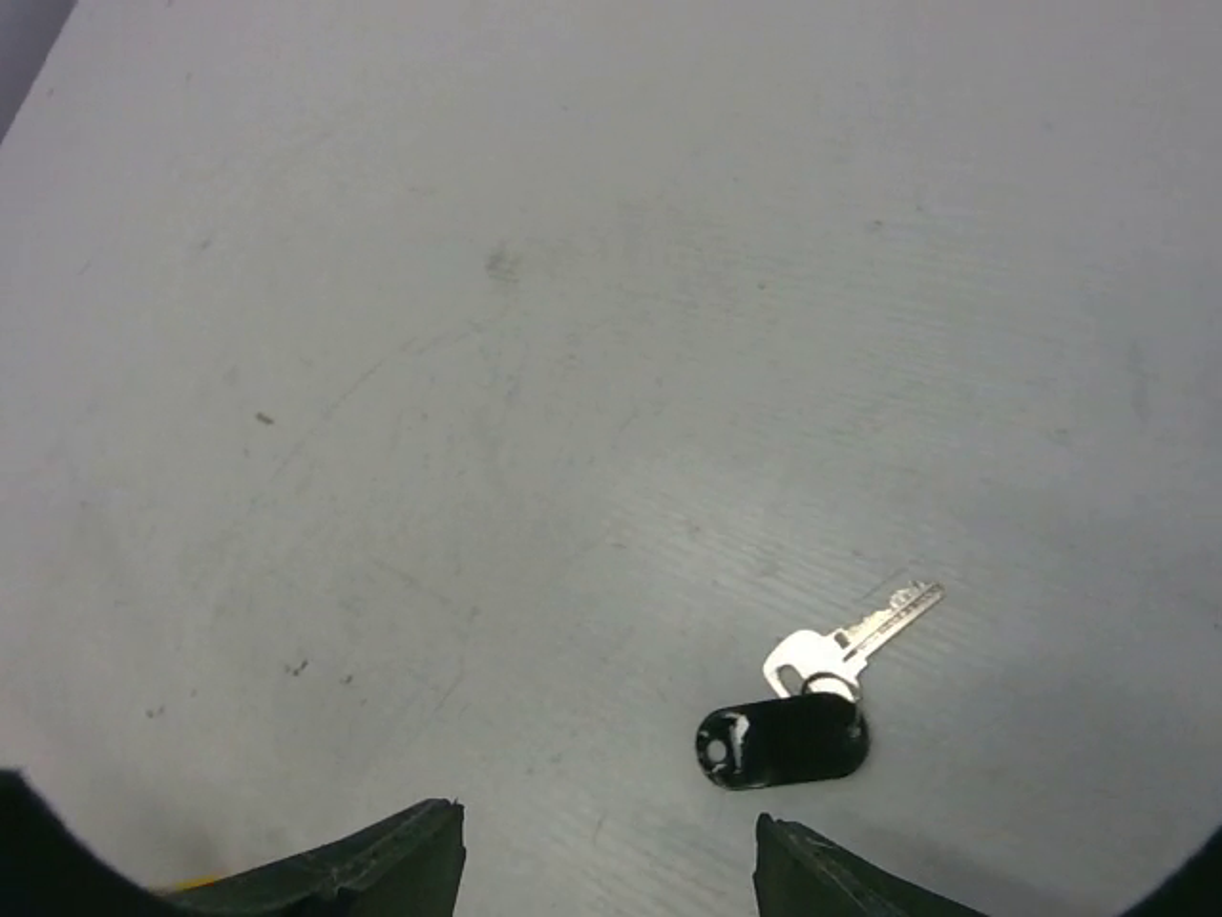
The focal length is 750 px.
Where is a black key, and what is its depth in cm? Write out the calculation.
Location: (808, 736)
Endpoints: (698, 751), (868, 730)
Apparent size = √((868 − 698)² + (751 − 730)²) = 171 px
Actual size ≈ 4.5 cm
Distance = focal length × actual size ÷ apparent size = 750 × 4.5 ÷ 171 = 19.7 cm
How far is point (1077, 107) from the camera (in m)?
0.20
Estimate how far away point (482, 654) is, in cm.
25.0
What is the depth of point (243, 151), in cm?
37.4
